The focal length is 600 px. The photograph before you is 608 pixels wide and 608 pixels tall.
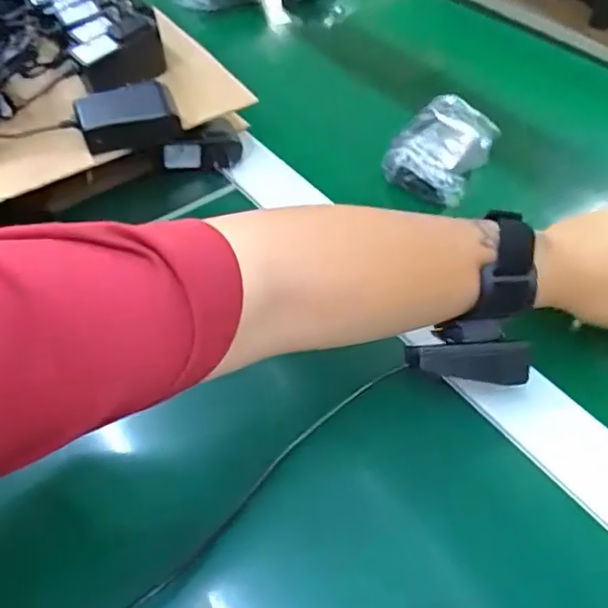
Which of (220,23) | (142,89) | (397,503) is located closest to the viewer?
(397,503)

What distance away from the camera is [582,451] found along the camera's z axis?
0.349 m

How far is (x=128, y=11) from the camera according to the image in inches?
19.07

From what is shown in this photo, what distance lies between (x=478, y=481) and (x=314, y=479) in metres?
0.101

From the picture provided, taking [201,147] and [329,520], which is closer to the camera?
[329,520]

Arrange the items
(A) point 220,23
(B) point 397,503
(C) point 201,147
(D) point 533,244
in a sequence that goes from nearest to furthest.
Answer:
(D) point 533,244 < (B) point 397,503 < (C) point 201,147 < (A) point 220,23

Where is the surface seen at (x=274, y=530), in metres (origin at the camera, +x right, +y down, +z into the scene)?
(-0.018, 0.142, 0.374)

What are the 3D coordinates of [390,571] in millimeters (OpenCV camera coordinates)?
(53, 163, 364)

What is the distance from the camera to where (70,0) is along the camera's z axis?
52.9 cm

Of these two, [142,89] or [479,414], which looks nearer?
[479,414]

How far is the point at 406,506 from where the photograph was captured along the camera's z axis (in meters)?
0.372

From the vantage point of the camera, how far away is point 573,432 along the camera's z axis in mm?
353

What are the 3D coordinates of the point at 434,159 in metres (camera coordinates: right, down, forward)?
(0.112, -0.123, 0.511)

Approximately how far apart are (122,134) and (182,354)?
9.96 inches

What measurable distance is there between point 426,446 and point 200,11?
641mm

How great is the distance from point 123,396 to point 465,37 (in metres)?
0.683

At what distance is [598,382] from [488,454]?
0.247 m

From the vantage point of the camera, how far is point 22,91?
0.491 m

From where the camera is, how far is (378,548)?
369 mm

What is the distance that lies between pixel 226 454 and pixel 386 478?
10.7 centimetres

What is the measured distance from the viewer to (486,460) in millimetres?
364

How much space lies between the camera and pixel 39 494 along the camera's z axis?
0.370 m

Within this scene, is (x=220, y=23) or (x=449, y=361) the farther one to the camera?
(x=220, y=23)
